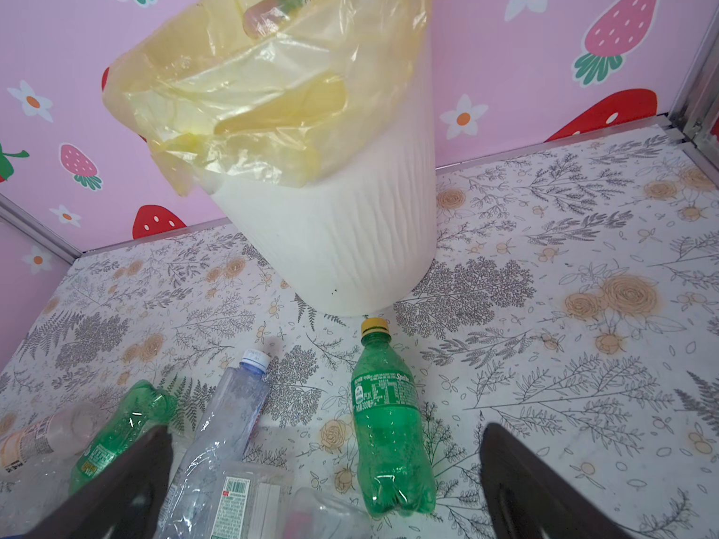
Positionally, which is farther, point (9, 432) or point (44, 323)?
point (44, 323)

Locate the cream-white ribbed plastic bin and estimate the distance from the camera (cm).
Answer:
(334,242), 28.6 cm

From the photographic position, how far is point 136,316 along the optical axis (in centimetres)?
52.2

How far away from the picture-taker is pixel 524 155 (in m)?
0.481

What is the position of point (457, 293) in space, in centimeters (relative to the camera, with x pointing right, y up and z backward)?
(11.2, -2.6, -38.8)

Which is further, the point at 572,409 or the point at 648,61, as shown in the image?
the point at 648,61

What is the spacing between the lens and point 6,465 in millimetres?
359

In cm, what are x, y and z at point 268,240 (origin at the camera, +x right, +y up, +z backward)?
(-8.7, 2.5, -29.1)

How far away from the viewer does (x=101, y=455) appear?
1.060 ft

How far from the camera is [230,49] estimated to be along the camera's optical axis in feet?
1.134

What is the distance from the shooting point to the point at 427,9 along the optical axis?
0.648ft

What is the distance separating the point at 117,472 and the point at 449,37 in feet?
1.606

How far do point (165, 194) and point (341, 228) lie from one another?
50.7cm

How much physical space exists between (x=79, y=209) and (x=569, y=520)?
876mm

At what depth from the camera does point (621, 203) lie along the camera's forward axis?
398 millimetres

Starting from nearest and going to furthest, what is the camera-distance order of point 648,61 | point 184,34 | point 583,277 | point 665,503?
point 665,503 → point 184,34 → point 583,277 → point 648,61

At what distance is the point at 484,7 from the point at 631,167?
25.4 centimetres

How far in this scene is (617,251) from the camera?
36.8 centimetres
